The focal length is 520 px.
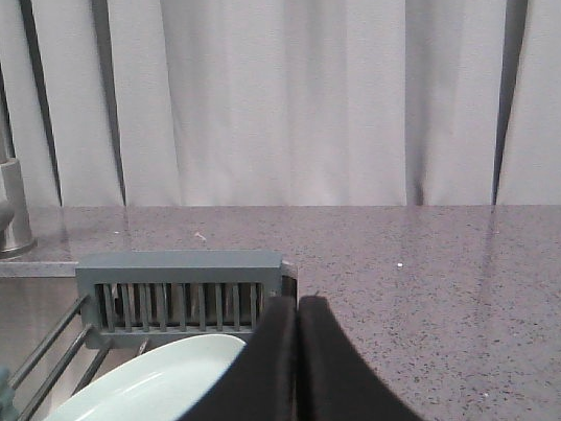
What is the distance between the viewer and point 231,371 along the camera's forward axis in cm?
8.3

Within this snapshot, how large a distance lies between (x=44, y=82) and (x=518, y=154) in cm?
55.6

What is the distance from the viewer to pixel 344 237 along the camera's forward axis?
0.567 meters

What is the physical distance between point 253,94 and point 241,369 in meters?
0.537

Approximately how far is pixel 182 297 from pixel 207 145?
229 mm

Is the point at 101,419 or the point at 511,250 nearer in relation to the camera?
the point at 101,419

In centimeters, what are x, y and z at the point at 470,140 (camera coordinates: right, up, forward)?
(22.2, 8.2, 59.4)

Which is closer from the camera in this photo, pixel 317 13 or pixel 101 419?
pixel 101 419

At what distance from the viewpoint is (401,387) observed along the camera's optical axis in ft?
1.047

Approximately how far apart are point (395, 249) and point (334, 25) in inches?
10.02

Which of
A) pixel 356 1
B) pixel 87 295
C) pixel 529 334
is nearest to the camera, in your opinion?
pixel 529 334

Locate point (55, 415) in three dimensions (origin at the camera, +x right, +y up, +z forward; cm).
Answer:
(-15.8, -14.5, 37.3)

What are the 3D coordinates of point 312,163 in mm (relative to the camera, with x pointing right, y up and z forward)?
(40, 57, 619)

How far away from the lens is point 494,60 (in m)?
0.558

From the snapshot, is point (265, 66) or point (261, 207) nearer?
point (265, 66)

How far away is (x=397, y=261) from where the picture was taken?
496 millimetres

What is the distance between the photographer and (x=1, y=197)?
0.498m

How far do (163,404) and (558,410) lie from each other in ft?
0.840

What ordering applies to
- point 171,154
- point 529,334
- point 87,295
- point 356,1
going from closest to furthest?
point 529,334 → point 87,295 → point 356,1 → point 171,154

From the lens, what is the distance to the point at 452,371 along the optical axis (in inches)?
13.01

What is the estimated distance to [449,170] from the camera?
0.613 metres

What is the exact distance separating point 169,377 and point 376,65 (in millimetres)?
391

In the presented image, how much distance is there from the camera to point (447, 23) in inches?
21.96
